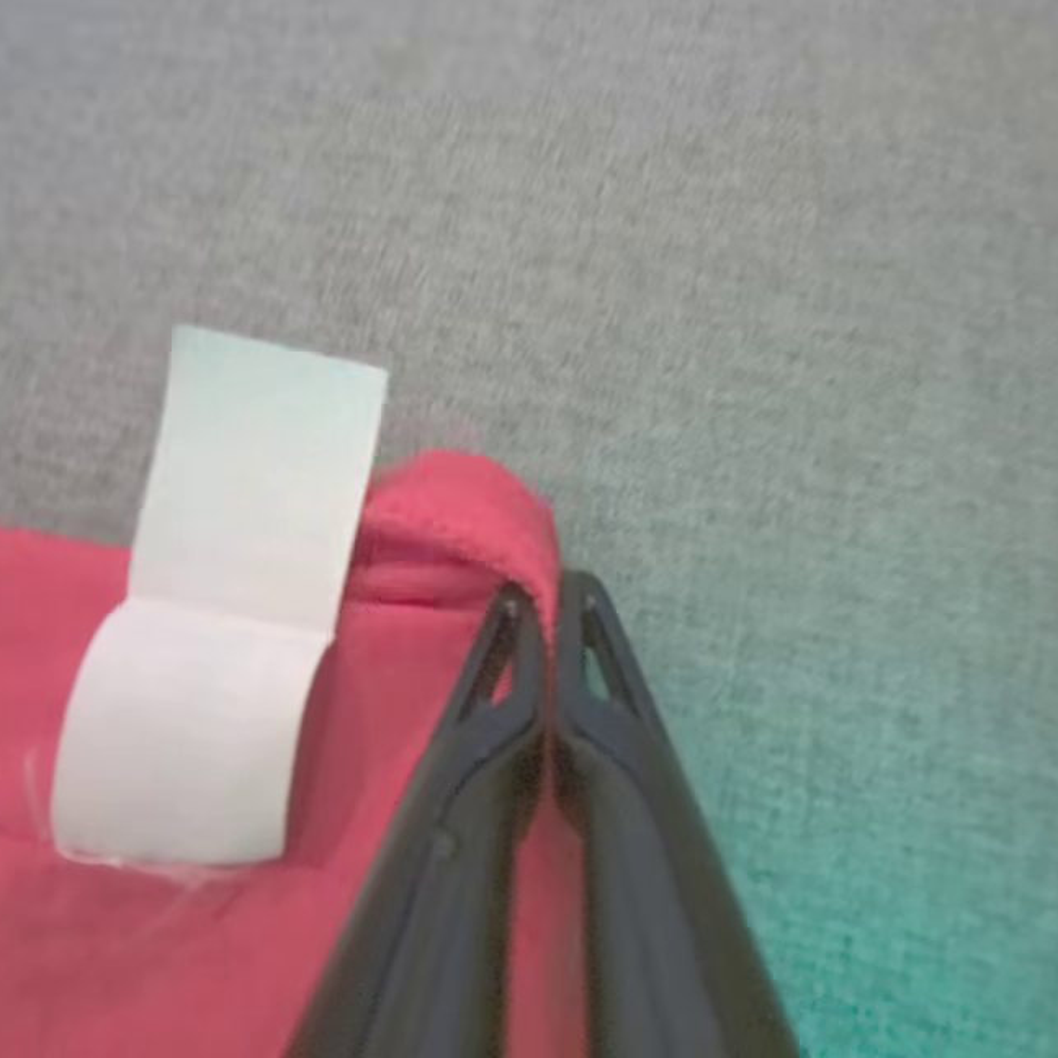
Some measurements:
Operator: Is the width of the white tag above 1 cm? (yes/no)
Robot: yes
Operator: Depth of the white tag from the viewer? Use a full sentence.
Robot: By my estimate, the white tag is 9.9 cm from the camera.
